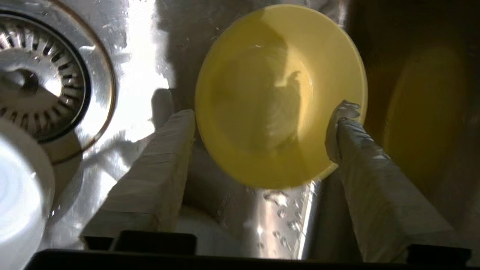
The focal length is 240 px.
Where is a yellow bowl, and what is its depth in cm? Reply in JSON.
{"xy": [282, 70], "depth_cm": 19.0}
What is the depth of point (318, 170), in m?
0.18
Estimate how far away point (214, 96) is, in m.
0.18
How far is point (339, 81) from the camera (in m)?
0.18
